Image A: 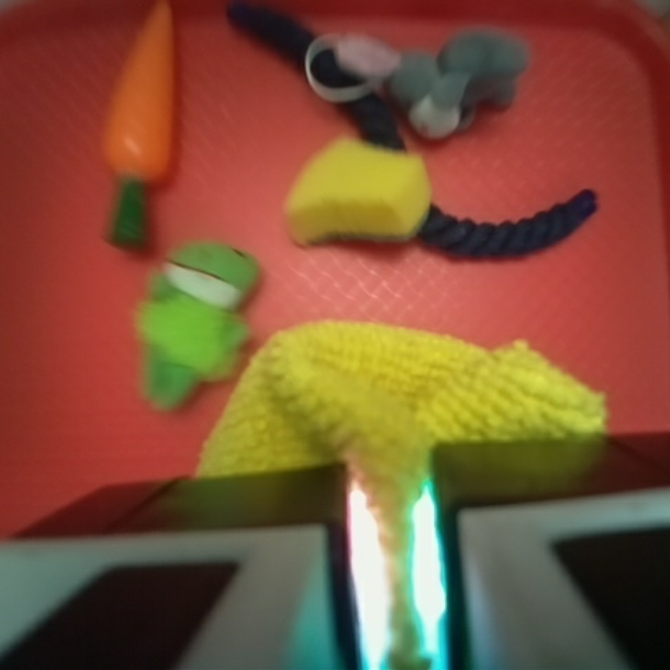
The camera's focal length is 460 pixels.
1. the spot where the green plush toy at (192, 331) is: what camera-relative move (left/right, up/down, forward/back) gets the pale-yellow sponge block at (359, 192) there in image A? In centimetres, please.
left 7.0, down 5.5, forward 0.7
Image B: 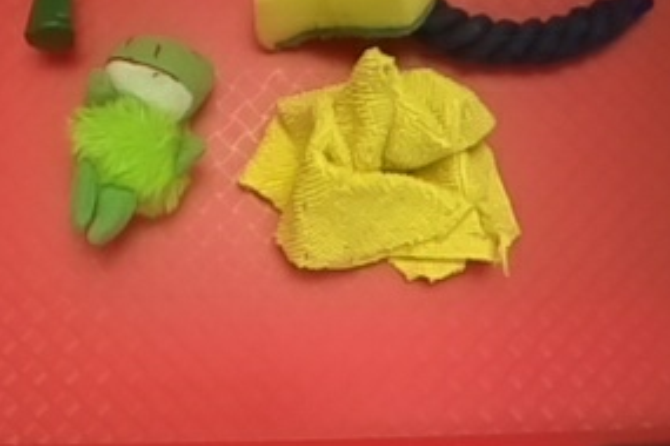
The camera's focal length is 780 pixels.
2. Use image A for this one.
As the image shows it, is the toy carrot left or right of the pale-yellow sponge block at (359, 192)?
left
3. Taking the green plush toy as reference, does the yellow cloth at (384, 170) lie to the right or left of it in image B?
right
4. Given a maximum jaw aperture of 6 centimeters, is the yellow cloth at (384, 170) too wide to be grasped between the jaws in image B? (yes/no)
yes
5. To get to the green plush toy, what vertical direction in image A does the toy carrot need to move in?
down
